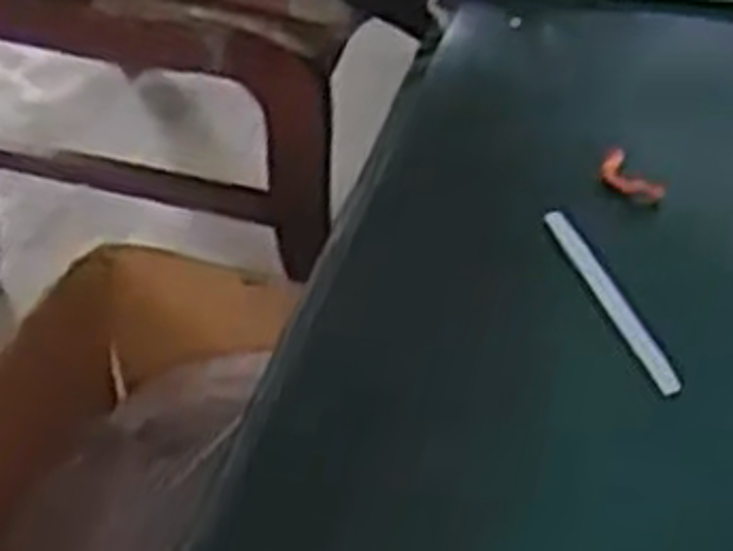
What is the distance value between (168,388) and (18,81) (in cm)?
77.3

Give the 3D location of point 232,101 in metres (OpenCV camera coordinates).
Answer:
(-0.146, -0.189, 1.568)

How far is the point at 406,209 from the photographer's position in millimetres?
571

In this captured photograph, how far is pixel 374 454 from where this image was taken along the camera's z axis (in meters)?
0.480

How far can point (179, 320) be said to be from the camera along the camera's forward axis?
3.240 ft

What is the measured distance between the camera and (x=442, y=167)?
0.584 meters

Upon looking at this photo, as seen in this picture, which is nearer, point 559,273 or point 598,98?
point 559,273

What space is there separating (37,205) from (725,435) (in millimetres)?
1099

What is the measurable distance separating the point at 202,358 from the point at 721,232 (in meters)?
0.516

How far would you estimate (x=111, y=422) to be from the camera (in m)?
1.056

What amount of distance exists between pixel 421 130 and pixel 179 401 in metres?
0.476

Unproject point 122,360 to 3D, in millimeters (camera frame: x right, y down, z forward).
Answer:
(-178, 62, 1032)

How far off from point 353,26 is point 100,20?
21.5 cm

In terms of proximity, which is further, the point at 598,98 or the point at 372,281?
the point at 598,98

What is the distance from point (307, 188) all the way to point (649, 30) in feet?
2.039

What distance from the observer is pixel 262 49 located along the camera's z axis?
1095 mm

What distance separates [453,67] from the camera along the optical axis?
24.32 inches

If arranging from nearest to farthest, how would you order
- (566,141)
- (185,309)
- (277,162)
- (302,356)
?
(302,356), (566,141), (185,309), (277,162)

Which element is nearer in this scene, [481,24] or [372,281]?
[372,281]

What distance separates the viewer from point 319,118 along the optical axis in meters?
1.159

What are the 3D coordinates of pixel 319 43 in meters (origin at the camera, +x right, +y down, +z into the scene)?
(-0.035, -0.175, 1.091)

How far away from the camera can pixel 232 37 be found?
3.589 ft

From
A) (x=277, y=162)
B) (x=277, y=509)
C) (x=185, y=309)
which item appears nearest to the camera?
(x=277, y=509)
